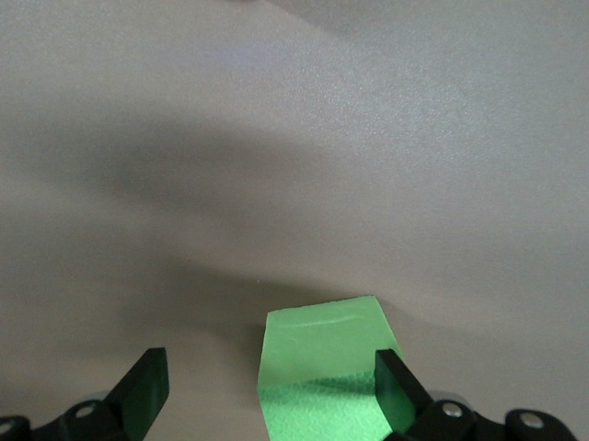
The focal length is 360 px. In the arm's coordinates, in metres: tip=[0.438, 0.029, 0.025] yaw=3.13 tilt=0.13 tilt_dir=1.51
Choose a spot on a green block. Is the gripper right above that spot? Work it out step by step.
Green block: at (316, 380)
Going straight down, the gripper lands at: (273, 351)
Error right in the image: about 0.018 m
Error up in the image: about 0.005 m (measured parallel to the ground, though from here the point appears below the landing spot)
Image right, in the arm's axes = (cos(yaw), sin(yaw)) = (cos(3.13), sin(3.13)) = (-1.000, 0.012)
Image up, in the arm's axes = (-sin(yaw), cos(yaw)) = (-0.012, -1.000)
Move = error right * image right + error up * image up = 0.018 * (-1.000, 0.012) + 0.005 * (-0.012, -1.000) = (-0.018, -0.005) m
Goal = tip + move = (0.438, 0.029) + (-0.018, -0.005) = (0.420, 0.024) m
Distance to move = sqrt((-0.018)^2 + (-0.005)^2) = 0.019 m
Lined up (within 0.02 m)? 0.019 < 0.02, so yes
